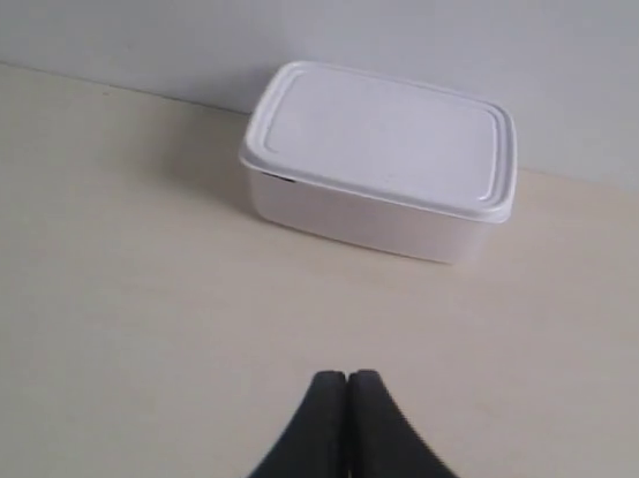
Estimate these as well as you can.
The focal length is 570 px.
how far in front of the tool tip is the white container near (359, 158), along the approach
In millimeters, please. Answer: 300 millimeters
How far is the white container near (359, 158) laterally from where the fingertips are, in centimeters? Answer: 1.5 centimeters to the right
